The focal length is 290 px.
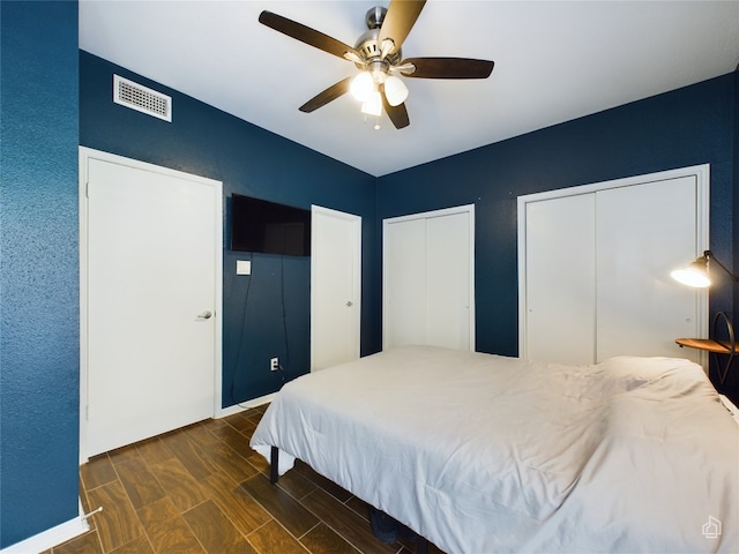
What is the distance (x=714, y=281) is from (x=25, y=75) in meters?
4.18

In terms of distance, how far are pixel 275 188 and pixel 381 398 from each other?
2.34 meters

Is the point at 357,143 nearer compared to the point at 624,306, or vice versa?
the point at 624,306

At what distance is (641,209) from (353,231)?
9.24 feet

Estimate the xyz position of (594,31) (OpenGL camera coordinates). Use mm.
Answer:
(1310, 1432, -1711)

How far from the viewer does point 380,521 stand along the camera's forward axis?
4.59ft

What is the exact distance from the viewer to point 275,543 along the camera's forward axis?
1.35 meters

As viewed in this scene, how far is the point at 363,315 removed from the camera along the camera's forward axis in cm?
395

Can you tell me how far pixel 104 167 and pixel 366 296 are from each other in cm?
284

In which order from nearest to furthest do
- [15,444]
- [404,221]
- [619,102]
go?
[15,444] < [619,102] < [404,221]

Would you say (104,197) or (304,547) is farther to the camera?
(104,197)

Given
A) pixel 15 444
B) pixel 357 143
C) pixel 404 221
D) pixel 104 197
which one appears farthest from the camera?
pixel 404 221

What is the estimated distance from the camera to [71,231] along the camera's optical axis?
4.50 feet

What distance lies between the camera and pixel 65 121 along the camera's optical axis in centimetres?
136

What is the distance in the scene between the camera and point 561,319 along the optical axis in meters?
2.73

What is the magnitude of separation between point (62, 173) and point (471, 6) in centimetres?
218

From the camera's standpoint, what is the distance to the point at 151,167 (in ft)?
7.11

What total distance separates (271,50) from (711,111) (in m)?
3.14

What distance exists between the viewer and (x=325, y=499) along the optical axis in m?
1.63

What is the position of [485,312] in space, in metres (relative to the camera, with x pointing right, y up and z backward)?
(1.26, -0.38, -3.17)

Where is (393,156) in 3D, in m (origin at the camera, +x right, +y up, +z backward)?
(0.28, 1.44, -3.49)

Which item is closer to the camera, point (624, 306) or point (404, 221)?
point (624, 306)

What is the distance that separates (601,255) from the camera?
254cm
